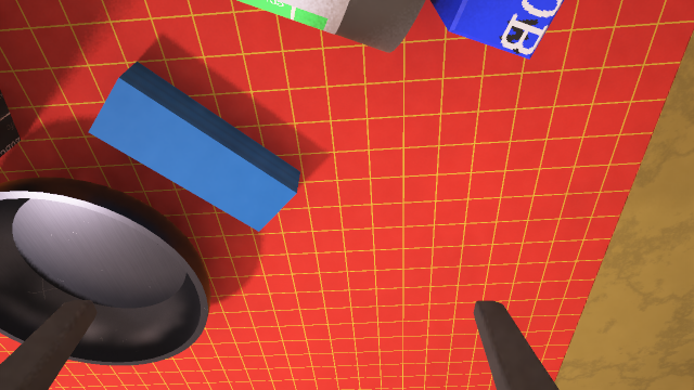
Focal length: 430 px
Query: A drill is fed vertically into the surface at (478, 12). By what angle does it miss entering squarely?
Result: 0°
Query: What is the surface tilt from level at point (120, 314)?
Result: 39°
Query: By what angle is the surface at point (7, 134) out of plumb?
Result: 0°
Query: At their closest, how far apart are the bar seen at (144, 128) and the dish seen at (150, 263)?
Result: 1.7cm
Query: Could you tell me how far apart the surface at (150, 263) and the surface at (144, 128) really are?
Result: 8.4cm
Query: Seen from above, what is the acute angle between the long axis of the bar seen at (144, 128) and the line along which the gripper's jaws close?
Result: 41°
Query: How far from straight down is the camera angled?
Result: 37°
